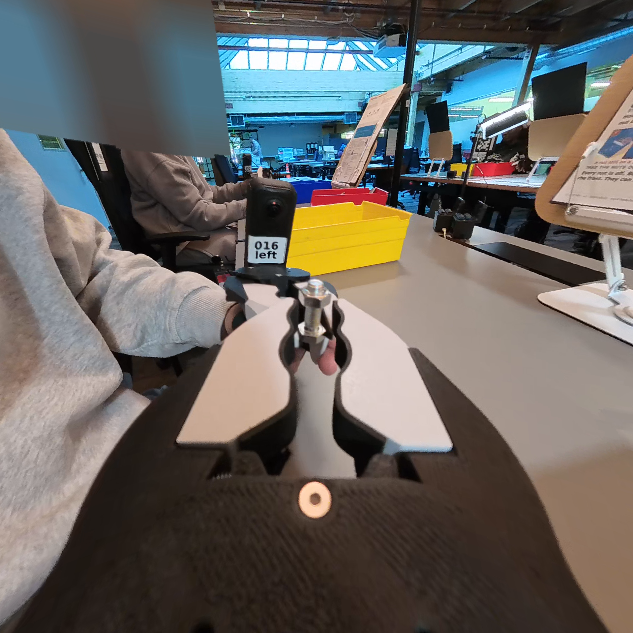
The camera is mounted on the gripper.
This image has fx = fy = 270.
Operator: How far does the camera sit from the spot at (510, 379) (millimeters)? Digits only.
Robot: 288
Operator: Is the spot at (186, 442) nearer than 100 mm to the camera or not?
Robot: Yes
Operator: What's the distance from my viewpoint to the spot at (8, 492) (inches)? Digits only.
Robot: 7
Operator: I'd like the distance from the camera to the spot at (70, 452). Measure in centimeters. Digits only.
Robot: 22
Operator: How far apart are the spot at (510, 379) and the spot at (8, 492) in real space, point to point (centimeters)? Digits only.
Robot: 44
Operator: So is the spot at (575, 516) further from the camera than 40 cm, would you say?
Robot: No
